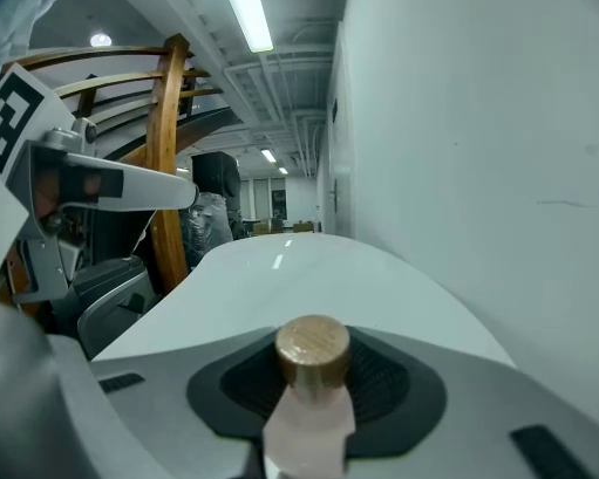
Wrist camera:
| the surface at (430,127)-to-surface at (319,115) depth gap | 1.68 m |
| real distance the surface at (319,115) to the surface at (264,226) | 2.98 m |
| est. distance the surface at (233,163) to the surface at (430,127) | 2.34 m |
| the surface at (233,163) distance to camera | 2.15 m |
| which nearer the surface at (297,178) vs the surface at (182,259) | The surface at (182,259) |
| the surface at (311,226) depth from viewpoint | 4.13 m |
| the surface at (264,226) depth estimate | 4.40 m |
| 3D dist the surface at (182,259) to the surface at (311,226) | 3.33 m |
